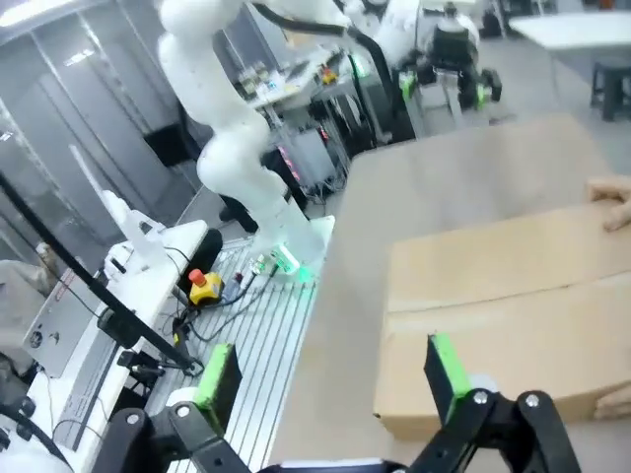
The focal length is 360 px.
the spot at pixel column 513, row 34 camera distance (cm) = 320.2
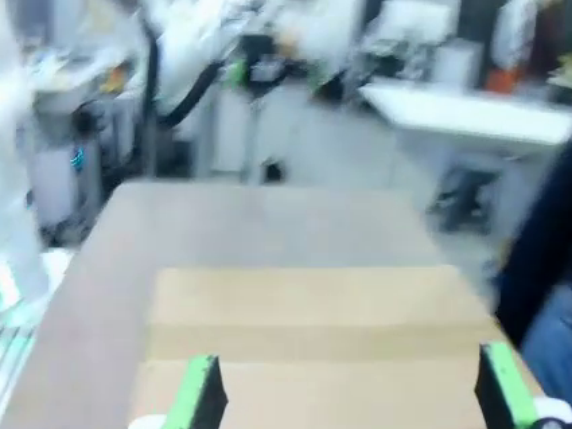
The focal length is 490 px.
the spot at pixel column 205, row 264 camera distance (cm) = 71.3
